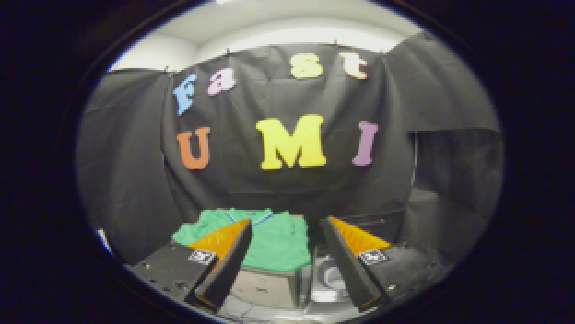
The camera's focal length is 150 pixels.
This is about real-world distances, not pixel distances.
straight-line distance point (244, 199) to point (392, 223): 85.9cm.
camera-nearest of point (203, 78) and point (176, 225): Point (203, 78).
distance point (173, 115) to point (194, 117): 25.8cm.
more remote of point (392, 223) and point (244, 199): Point (244, 199).
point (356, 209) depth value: 90.1cm.
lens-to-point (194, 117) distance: 79.7cm.
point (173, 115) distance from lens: 79.0cm.
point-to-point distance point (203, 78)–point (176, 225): 130.5cm.
